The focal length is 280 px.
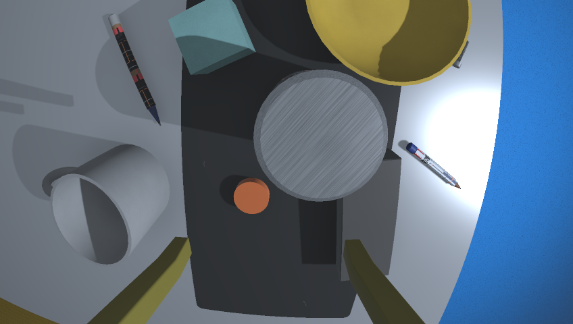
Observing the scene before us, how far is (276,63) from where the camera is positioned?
0.238 metres

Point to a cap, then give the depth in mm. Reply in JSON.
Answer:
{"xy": [251, 196], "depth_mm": 265}

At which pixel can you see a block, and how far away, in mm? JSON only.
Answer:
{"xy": [211, 36], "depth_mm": 186}

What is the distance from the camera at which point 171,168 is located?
0.883ft

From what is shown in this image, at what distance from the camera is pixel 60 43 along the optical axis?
0.734 ft

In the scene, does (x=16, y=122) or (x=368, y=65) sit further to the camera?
(x=16, y=122)

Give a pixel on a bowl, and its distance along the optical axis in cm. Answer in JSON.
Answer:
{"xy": [393, 36], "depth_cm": 22.5}

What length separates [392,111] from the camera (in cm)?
25.1

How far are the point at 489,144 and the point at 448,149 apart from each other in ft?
0.192

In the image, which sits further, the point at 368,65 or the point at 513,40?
the point at 513,40

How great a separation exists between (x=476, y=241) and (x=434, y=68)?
49.42 inches

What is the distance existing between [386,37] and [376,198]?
0.145m

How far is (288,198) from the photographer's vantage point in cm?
27.8

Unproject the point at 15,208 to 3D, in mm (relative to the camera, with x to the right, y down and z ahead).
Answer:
(-416, 72, 291)

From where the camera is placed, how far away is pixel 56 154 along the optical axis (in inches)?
10.39

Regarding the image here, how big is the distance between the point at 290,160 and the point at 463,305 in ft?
5.495

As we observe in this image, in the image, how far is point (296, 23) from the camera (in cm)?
22.7

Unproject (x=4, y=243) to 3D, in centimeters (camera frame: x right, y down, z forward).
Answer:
(-51.0, 14.7, 31.6)

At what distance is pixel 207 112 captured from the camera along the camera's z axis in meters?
0.251

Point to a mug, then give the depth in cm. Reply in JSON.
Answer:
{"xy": [97, 213], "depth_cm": 25.2}

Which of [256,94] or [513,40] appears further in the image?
[513,40]

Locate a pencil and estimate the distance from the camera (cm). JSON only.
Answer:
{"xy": [432, 165], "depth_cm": 25.9}

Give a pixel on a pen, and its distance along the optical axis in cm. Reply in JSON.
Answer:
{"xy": [133, 66], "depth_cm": 22.8}
